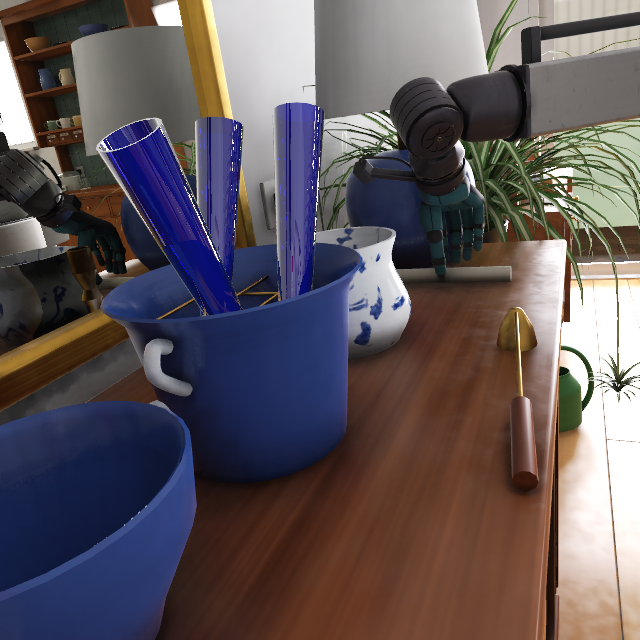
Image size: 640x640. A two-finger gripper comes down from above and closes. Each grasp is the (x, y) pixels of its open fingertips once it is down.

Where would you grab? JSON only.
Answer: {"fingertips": [[495, 445], [551, 447]]}

